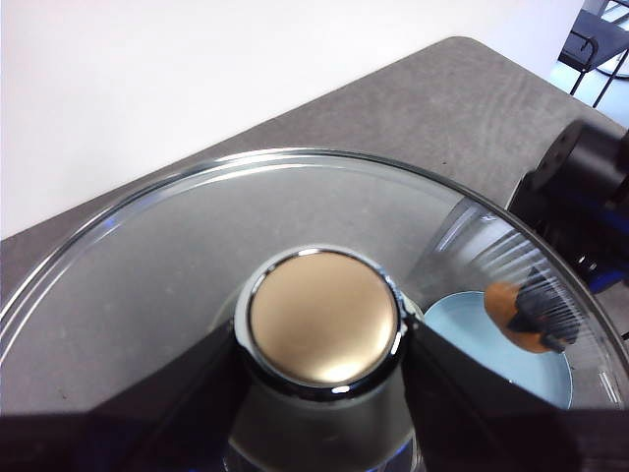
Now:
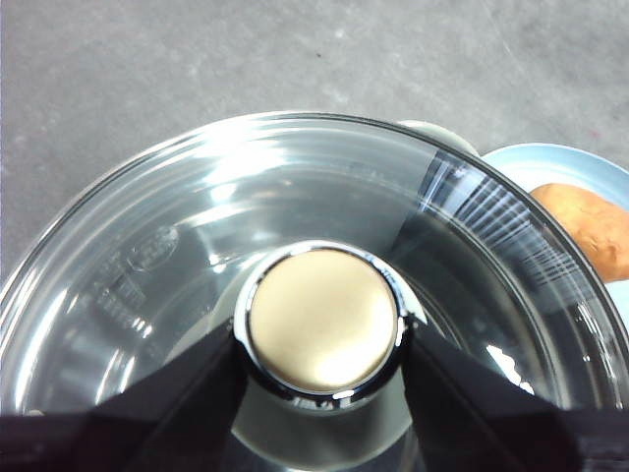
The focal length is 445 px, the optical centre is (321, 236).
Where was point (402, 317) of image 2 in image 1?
on the gripper
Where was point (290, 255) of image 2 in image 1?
moved
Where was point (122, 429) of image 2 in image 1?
on the gripper
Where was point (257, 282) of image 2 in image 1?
moved
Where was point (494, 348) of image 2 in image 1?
hidden
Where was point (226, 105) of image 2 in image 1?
hidden
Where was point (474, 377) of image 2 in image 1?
on the gripper
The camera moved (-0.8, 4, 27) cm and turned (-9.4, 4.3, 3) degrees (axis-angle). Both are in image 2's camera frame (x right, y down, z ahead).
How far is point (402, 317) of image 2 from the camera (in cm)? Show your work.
In image 1: it moves with the camera, so can't triangulate
Estimated depth ~ 11.1 cm
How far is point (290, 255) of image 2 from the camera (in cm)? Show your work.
In image 1: it moved, so can't triangulate
Estimated depth ~ 11.2 cm
